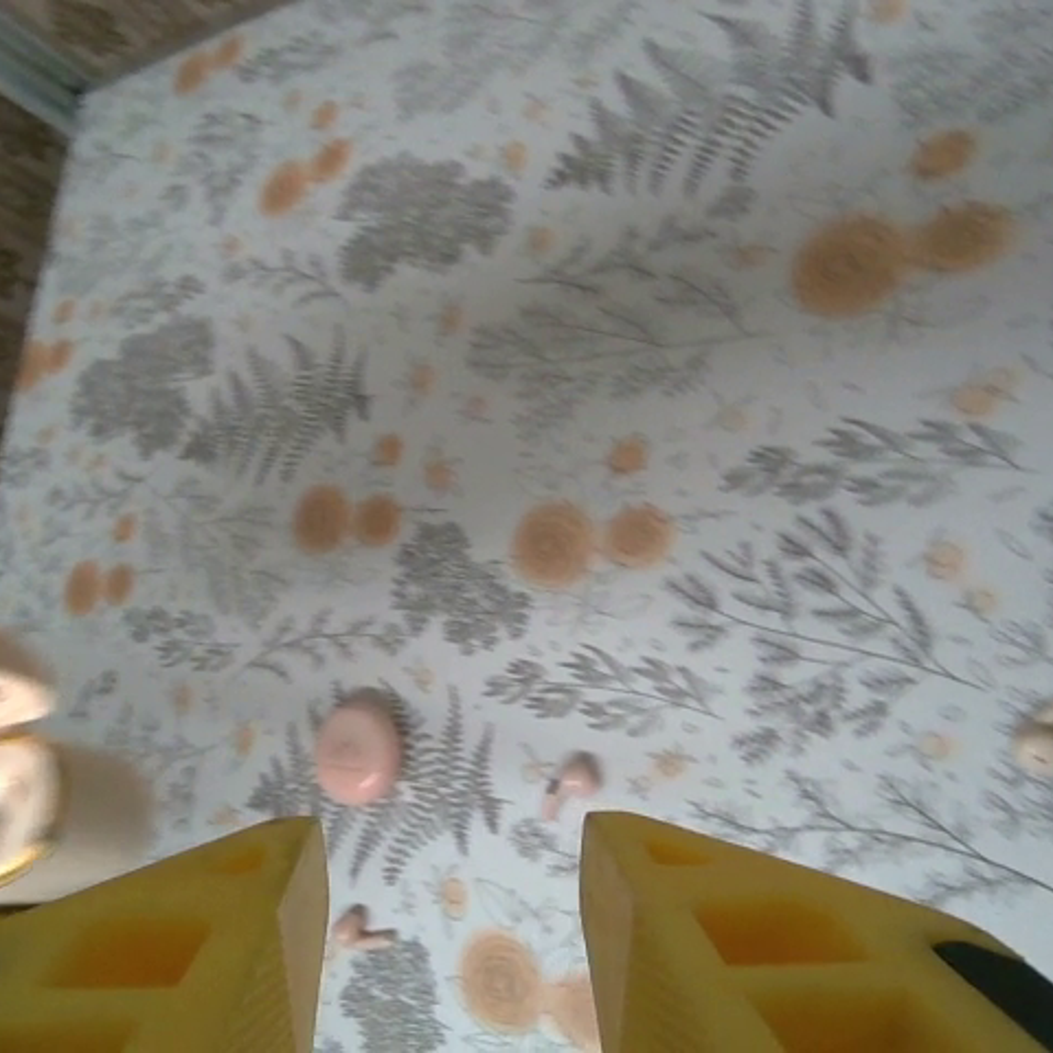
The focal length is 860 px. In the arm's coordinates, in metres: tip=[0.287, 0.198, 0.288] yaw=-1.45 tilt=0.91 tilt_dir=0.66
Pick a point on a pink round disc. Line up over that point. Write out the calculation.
Pink round disc: pixel (358, 749)
Where the gripper would land: (860, 804)
Gap right in the picture ~ -0.216 m
Gap up in the picture ~ 0.028 m
Picture right, in the arm's axes = (cos(yaw), sin(yaw)) = (cos(-1.45), sin(-1.45)) = (0.121, -0.993)
Picture up, in the arm's axes = (-sin(yaw), cos(yaw)) = (0.993, 0.121)
Move = gap right * picture right + gap up * picture up = -0.216 * (0.121, -0.993) + 0.028 * (0.993, 0.121) = (0.002, 0.218) m
Target = tip + move = (0.287, 0.198) + (0.002, 0.218) = (0.289, 0.416) m
Length of the move = sqrt(0.002**2 + 0.218**2) = 0.218 m
Lined up to begin with (within 0.02 m)? 0.218 >= 0.02, so no
